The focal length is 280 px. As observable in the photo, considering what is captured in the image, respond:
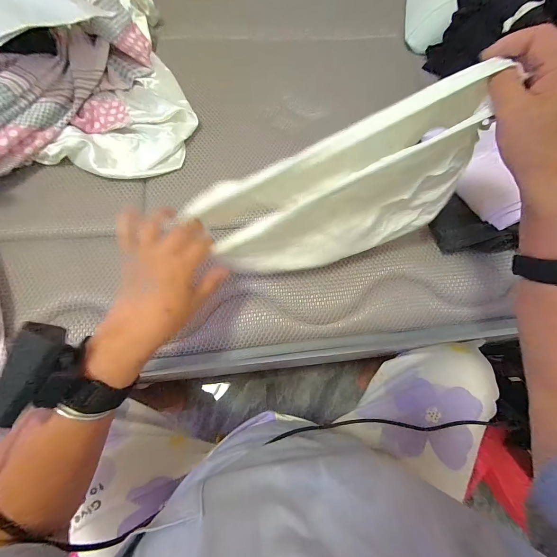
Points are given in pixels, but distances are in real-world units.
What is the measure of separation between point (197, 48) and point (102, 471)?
0.738m

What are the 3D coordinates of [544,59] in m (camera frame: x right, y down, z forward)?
(0.202, -0.166, 0.212)

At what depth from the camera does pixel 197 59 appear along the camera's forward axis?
562mm

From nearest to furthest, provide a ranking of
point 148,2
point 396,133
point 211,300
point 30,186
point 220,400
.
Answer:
point 396,133, point 211,300, point 30,186, point 148,2, point 220,400

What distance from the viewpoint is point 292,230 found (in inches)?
12.60

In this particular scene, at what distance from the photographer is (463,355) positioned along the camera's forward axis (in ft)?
1.468

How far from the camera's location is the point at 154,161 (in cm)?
44.3

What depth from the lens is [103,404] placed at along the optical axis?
0.750ft

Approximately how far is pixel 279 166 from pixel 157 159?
10.52 inches

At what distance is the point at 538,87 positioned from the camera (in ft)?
0.719

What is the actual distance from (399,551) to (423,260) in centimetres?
33.8

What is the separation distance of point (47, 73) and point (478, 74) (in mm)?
569

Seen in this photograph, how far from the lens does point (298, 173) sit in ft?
0.937

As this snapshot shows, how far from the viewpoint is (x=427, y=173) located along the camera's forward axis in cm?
29.5

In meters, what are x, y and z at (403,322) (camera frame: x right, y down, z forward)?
(0.179, 0.062, 0.398)

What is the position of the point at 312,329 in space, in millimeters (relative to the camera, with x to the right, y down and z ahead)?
(47, 71, 384)

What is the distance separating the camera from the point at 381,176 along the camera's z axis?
294mm

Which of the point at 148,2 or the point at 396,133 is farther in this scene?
the point at 148,2

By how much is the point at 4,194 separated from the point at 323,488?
56.7cm

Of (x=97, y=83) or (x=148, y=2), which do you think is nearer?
(x=97, y=83)

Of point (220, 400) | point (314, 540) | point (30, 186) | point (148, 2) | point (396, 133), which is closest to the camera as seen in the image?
point (314, 540)

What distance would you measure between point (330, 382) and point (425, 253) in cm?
54.5

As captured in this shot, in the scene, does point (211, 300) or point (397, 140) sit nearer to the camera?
point (397, 140)
